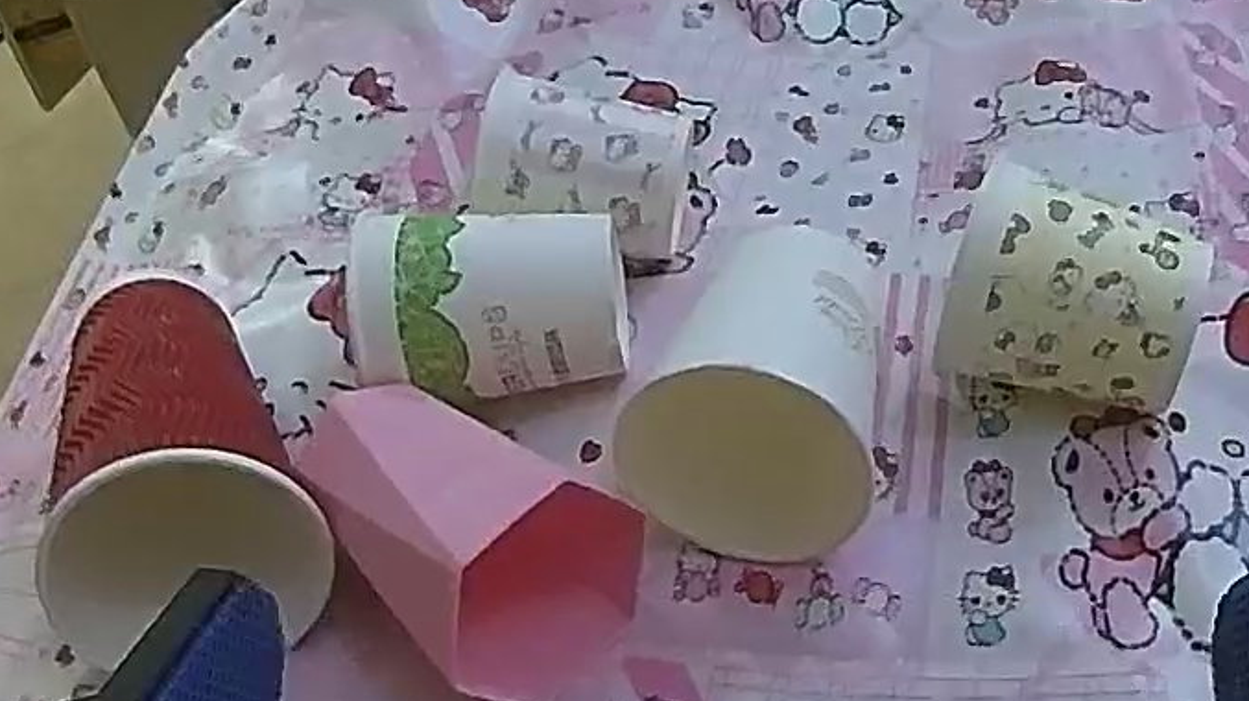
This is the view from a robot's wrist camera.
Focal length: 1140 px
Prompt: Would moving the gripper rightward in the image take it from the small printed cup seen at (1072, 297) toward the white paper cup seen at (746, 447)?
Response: No

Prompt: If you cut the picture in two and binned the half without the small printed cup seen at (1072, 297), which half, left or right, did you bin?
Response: Left

